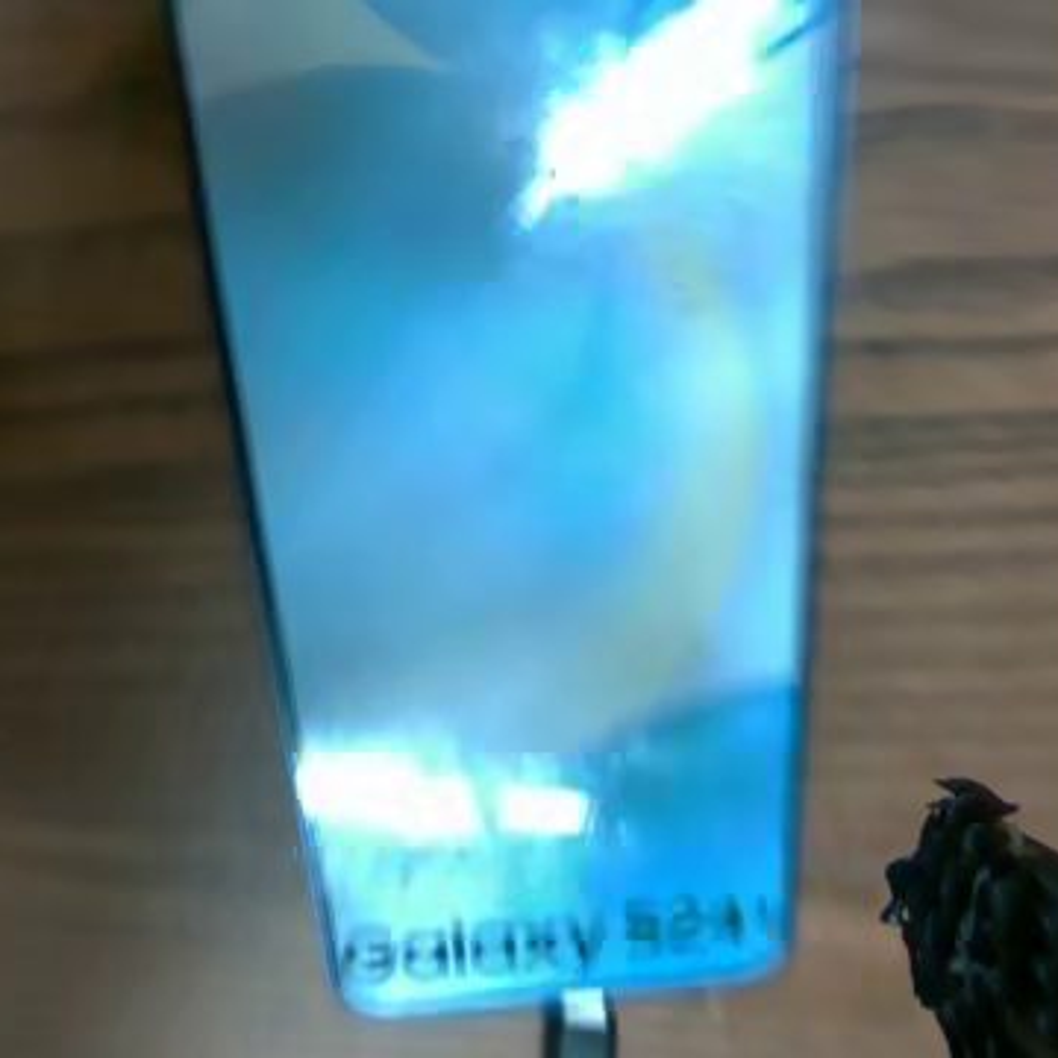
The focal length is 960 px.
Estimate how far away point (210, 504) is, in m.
0.132
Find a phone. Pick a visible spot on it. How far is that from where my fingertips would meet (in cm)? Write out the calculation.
Where the fingertips would meet: at (383, 868), depth ≈ 9.5 cm
Phone: at (518, 180), depth ≈ 10.9 cm
Forward = object depth − fingertip depth = 10.9 − 9.5 = 1.4 cm
Right of the fingertips ≈ 1.5 cm
Down from the fingertips ≈ -7.4 cm
Total distance = √(forward² + right² + down²) = √(1.4² + 1.5² + (-7.4)²) = 7.7 cm
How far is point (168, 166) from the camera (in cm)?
11.6
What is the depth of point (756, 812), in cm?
14.2
